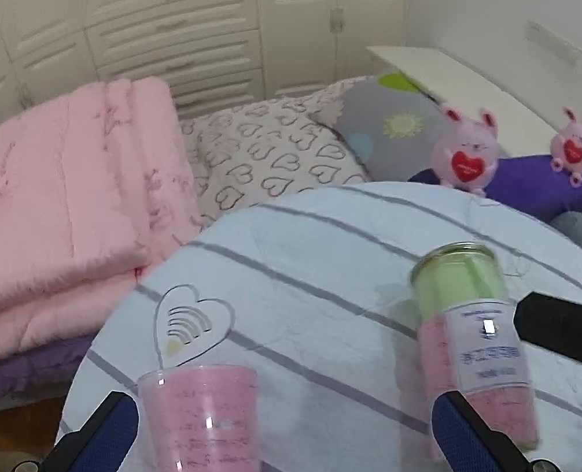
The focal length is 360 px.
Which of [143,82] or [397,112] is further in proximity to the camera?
[143,82]

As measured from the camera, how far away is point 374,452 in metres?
0.18

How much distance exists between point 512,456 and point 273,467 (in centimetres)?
15.3

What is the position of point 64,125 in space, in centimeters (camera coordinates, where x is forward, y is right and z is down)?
(86.0, -65.2, -35.4)

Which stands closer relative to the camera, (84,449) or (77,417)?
(84,449)

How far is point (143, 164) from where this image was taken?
2.614ft

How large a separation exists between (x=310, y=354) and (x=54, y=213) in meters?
0.63

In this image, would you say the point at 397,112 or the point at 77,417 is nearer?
the point at 77,417

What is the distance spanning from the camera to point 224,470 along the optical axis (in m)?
0.14

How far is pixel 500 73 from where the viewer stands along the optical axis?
3.819ft

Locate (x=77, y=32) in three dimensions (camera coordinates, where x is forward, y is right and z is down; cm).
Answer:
(121.0, -93.4, -97.2)

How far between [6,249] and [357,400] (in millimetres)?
682

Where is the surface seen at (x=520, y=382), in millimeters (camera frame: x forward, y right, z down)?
(147, 123, 72)

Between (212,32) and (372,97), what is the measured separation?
0.88 meters

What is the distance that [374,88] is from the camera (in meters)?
1.12

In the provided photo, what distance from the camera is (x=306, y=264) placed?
0.907 feet

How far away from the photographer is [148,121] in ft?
3.11

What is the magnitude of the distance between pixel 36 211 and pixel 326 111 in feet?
3.17

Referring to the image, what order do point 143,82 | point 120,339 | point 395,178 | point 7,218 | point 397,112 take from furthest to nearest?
1. point 143,82
2. point 397,112
3. point 395,178
4. point 7,218
5. point 120,339

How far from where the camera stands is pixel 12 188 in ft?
2.17

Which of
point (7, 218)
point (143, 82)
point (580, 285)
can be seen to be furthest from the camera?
point (143, 82)

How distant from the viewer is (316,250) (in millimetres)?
286

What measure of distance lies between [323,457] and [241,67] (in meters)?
1.77
